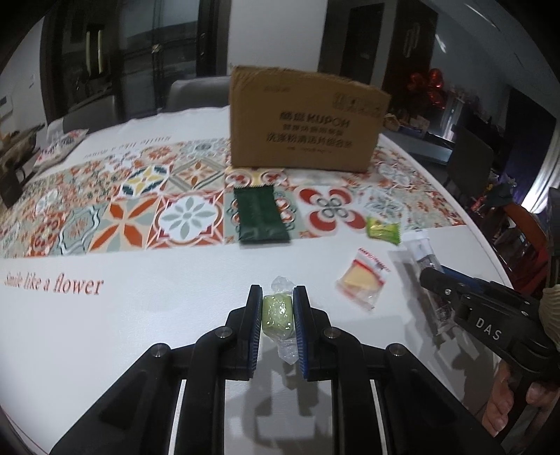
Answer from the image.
Which would need a smaller patch of clear table to be put down, the brown cardboard box at [290, 119] or the dark green packet at [261, 225]? Format: JSON
Answer: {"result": "the dark green packet"}
If a claw at its widest opening fit the dark green packet at [261, 225] with no room to spare, could it pick up the brown cardboard box at [290, 119]? Format: JSON
Answer: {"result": "no"}
